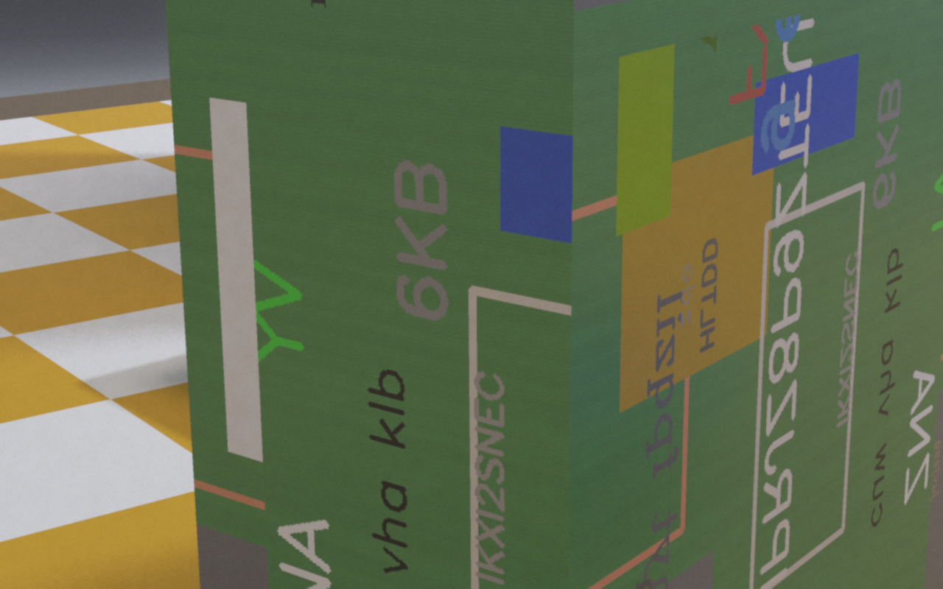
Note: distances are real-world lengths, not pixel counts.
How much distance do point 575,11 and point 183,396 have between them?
23.8 centimetres

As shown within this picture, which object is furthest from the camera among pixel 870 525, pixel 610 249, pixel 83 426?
pixel 83 426

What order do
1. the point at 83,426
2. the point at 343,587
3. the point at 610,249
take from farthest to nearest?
the point at 83,426 > the point at 343,587 > the point at 610,249

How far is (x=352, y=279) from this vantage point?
0.647 feet

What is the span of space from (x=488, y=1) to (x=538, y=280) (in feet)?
0.10

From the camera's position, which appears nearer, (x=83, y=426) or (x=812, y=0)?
(x=812, y=0)

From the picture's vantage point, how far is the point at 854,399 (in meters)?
0.24

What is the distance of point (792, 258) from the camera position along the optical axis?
0.721 feet

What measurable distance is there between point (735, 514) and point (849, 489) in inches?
1.42

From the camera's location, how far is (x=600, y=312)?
184mm

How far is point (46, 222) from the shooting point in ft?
1.79

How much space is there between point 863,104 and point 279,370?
8.6 cm

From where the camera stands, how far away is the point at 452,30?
7.08 inches

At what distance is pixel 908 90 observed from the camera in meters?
0.24

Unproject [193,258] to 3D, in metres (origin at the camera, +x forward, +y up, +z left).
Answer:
(0.213, 0.004, 0.035)

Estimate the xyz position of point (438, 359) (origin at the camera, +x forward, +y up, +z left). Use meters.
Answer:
(0.192, -0.007, 0.004)

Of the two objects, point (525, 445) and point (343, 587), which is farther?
point (343, 587)

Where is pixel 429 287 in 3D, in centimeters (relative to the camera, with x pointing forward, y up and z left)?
(19.0, 0.1, 0.5)

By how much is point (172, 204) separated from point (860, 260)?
1.206 feet

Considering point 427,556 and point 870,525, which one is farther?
point 870,525

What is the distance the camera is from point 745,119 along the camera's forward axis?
203 millimetres

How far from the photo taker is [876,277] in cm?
24.3

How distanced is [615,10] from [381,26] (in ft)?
0.09
